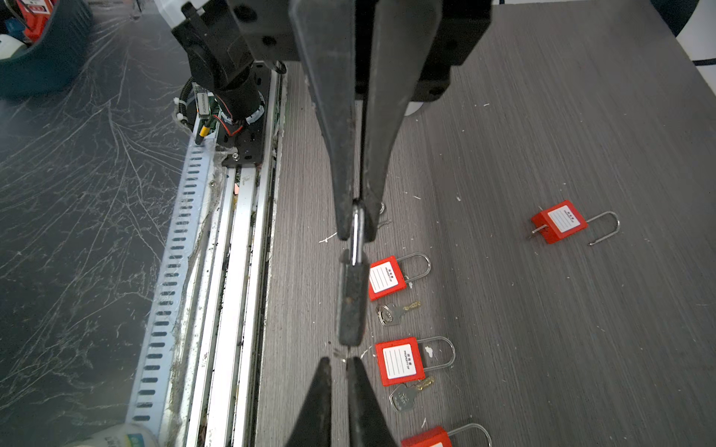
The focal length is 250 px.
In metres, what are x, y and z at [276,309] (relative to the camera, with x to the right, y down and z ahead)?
(-0.081, 0.097, 0.308)

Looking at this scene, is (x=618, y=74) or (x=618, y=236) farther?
(x=618, y=74)

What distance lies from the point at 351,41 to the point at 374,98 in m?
0.018

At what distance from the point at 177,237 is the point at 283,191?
151mm

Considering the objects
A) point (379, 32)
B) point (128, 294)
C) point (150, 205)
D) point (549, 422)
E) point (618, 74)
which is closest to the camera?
point (379, 32)

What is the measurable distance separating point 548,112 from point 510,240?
232mm

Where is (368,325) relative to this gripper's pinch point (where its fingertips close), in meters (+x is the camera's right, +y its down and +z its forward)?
(0.032, 0.062, 0.204)

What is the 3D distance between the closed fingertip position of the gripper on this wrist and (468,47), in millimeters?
138

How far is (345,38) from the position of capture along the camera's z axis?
8.1 centimetres

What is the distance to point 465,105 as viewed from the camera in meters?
0.415

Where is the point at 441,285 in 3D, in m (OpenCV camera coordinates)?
(0.123, 0.071, 0.312)

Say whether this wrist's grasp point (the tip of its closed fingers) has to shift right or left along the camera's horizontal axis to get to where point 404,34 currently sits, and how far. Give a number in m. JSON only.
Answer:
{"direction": "right", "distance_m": 0.021}

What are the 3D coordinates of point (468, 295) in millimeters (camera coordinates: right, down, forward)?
(154, 82, 307)

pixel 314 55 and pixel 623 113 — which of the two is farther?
pixel 623 113

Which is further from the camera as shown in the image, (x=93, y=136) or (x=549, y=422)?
(x=93, y=136)

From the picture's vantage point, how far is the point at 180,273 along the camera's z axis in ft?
1.051

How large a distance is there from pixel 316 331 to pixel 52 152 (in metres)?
0.487

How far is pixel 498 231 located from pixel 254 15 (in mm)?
353

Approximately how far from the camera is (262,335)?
0.992 ft

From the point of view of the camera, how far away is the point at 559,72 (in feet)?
1.429

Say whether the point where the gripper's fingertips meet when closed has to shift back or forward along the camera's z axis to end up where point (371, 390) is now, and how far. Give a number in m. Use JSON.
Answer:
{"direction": "back", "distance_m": 0.020}

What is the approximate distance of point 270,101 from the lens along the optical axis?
42.4 cm

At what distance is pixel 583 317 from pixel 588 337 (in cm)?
2.0

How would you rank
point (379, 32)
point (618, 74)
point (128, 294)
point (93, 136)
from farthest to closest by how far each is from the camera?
point (618, 74) > point (93, 136) > point (128, 294) > point (379, 32)

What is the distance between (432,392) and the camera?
0.894ft

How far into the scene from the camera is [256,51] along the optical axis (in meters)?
0.110

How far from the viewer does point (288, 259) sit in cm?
32.9
